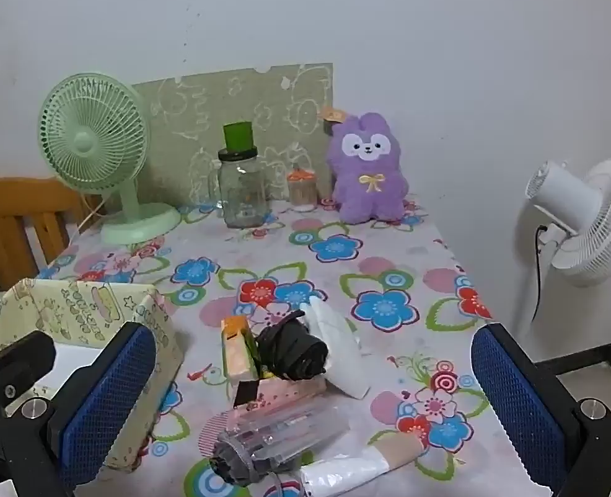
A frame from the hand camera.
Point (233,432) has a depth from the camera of 25.5 cm.
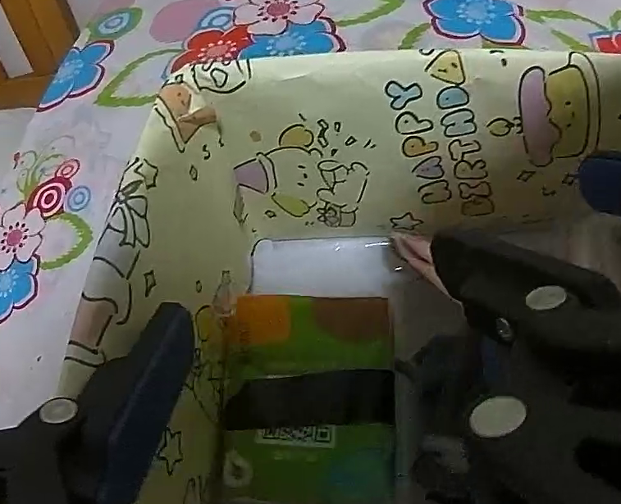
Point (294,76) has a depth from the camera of 14.9 cm.
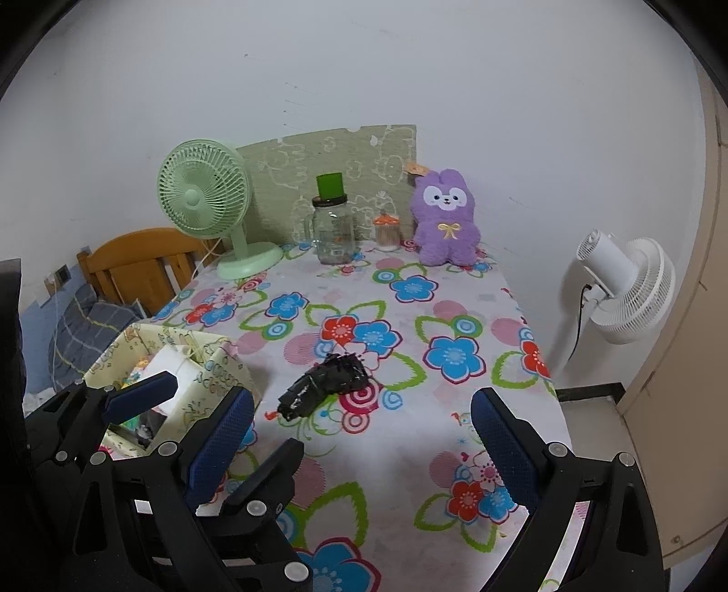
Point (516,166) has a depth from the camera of 52.6 cm.
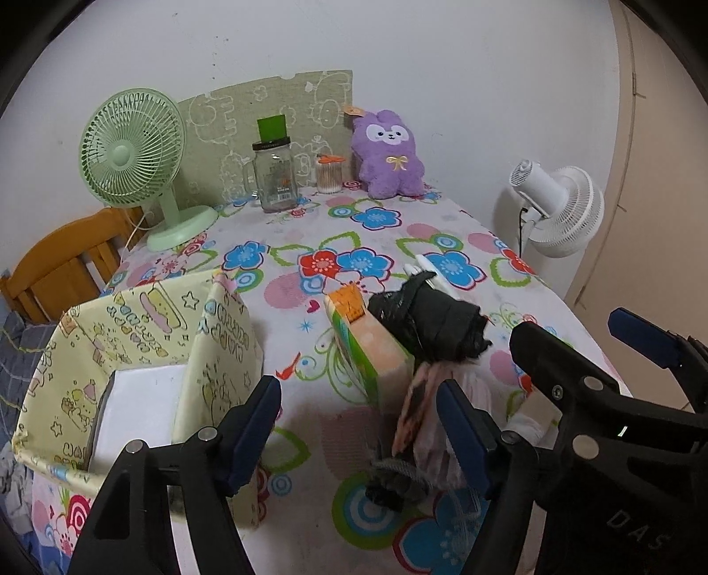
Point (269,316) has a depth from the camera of 27.9 cm.
